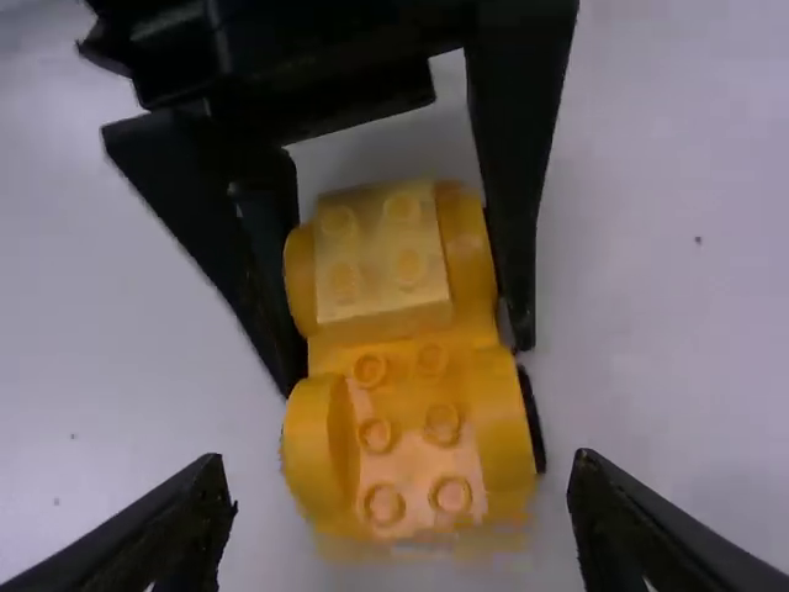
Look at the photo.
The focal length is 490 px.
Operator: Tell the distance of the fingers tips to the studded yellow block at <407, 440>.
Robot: 2.1 centimetres
